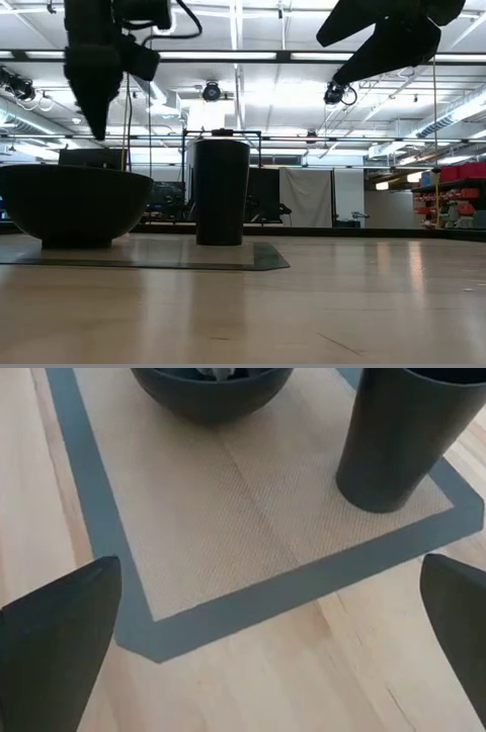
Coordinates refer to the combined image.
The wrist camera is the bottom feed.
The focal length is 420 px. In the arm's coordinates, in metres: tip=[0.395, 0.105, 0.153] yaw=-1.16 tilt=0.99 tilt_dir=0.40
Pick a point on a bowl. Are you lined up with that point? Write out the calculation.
Bowl: at (210, 402)
Going straight down, the gripper lands at: (251, 704)
Gap right in the picture ≈ -0.028 m
Gap up in the picture ≈ 0.192 m
Picture right, in the arm's axes = (cos(yaw), sin(yaw)) = (cos(-1.16), sin(-1.16)) = (0.399, -0.917)
Picture up, in the arm's axes = (-sin(yaw), cos(yaw)) = (0.917, 0.399)
Move = gap right × picture right + gap up × picture up = -0.028 × (0.399, -0.917) + 0.192 × (0.917, 0.399) = (0.165, 0.102) m
Goal = tip + move = (0.395, 0.105) + (0.165, 0.102) = (0.560, 0.207) m
Distance to move = √(0.165² + 0.102²) = 0.194 m
Lined up (within 0.02 m)? 0.194 ≥ 0.02, so no
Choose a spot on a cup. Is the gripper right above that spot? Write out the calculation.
Cup: at (417, 405)
Going straight down, the gripper lands at: (251, 704)
Gap right in the picture ≈ 0.090 m
Gap up in the picture ≈ 0.130 m
Picture right, in the arm's axes = (cos(yaw), sin(yaw)) = (cos(-1.16), sin(-1.16)) = (0.399, -0.917)
Picture up, in the arm's axes = (-sin(yaw), cos(yaw)) = (0.917, 0.399)
Move = gap right × picture right + gap up × picture up = 0.090 × (0.399, -0.917) + 0.130 × (0.917, 0.399) = (0.155, -0.031) m
Goal = tip + move = (0.395, 0.105) + (0.155, -0.031) = (0.550, 0.074) m
Distance to move = √(0.155² + (-0.031)²) = 0.158 m
Lined up (within 0.02 m)? 0.158 ≥ 0.02, so no
